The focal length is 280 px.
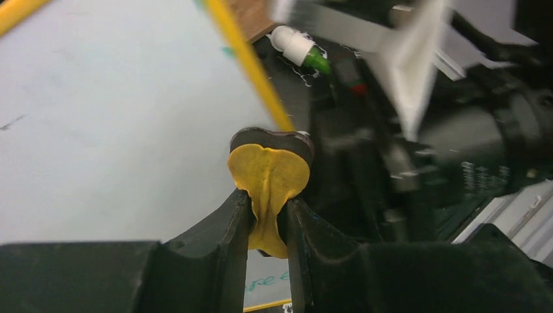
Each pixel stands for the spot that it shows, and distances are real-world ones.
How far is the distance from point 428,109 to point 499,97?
26 millimetres

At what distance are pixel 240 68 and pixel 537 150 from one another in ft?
0.395

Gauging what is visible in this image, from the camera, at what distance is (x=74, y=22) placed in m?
0.094

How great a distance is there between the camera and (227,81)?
11.2 cm

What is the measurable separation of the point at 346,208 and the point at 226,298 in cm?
8.0

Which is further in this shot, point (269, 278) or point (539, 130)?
point (269, 278)

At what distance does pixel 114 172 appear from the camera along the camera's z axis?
13.9 centimetres

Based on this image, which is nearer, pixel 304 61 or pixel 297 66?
pixel 304 61

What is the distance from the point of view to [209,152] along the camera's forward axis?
135 mm

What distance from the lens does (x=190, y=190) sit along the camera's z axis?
0.496ft

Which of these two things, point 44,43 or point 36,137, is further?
point 36,137

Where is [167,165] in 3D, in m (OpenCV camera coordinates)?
(-0.051, 0.003, 0.138)

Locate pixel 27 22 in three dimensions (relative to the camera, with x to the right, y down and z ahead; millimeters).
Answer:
(-83, -46, 95)

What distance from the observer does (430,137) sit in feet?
0.382

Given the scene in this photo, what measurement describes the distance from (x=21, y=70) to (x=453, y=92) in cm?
17.5

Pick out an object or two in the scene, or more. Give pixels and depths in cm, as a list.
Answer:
- eraser (269, 176): 11.7 cm

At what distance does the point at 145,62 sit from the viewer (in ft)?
0.345

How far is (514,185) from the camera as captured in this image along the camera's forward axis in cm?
12.1
